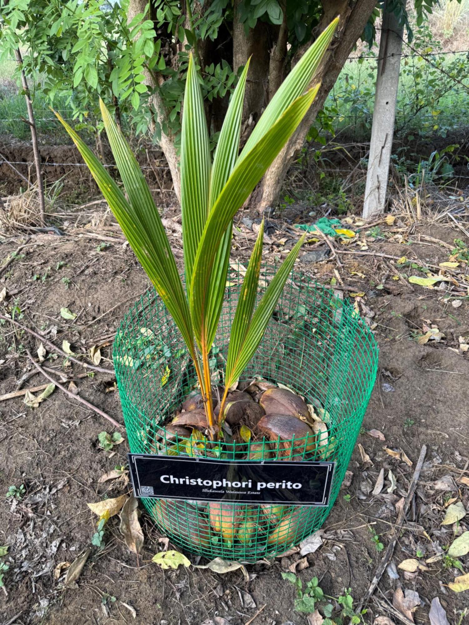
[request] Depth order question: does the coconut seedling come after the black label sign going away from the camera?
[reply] no
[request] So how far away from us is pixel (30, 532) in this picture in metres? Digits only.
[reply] 1.33
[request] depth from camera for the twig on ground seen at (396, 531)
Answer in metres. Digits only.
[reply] 1.35
